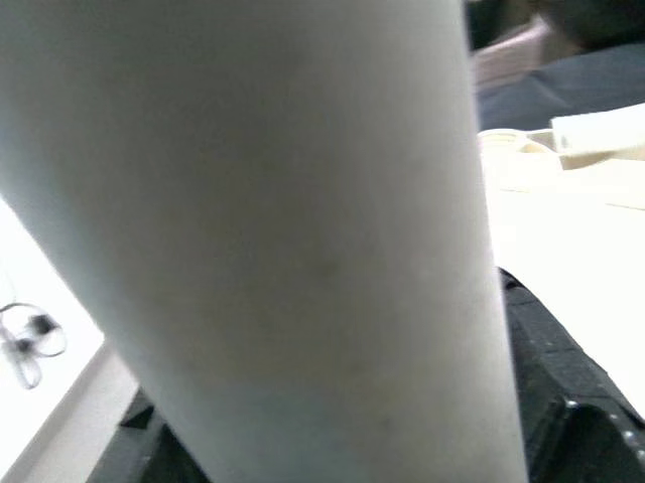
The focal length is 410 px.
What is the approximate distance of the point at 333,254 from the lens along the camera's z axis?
1.61 inches

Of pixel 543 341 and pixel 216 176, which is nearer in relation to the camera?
pixel 216 176

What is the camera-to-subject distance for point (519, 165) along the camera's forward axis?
0.870 ft

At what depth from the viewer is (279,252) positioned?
0.040 m

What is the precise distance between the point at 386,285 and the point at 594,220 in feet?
0.828

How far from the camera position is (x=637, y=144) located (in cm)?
23.5

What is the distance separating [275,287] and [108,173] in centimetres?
1.8

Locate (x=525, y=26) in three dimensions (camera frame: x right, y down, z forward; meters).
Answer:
(0.377, -0.394, 0.746)

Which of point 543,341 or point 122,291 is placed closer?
point 122,291

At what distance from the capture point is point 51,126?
0.035 m

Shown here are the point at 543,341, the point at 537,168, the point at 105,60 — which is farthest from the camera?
the point at 537,168

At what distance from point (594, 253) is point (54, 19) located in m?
0.266

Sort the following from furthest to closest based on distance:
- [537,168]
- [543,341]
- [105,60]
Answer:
[537,168], [543,341], [105,60]

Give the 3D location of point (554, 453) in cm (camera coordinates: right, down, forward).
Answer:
(3.4, 3.0, 5.9)

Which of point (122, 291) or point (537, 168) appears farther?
point (537, 168)

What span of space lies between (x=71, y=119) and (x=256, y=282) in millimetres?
21

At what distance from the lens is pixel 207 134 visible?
3.5 cm

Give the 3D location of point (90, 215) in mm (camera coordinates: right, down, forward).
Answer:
(-20, -2, 36)

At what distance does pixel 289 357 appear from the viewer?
0.147 ft

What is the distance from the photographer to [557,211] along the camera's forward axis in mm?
251

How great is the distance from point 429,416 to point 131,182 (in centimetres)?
4.4

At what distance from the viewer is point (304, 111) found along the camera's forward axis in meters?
0.036

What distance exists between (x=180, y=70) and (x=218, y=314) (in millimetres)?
23
